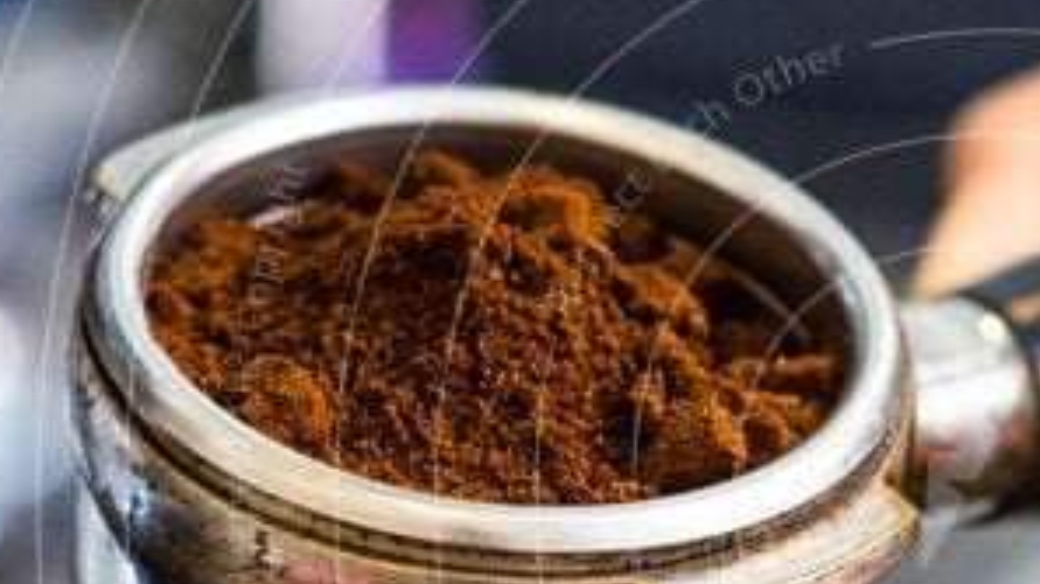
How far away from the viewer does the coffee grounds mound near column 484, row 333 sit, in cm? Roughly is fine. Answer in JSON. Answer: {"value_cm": 33}
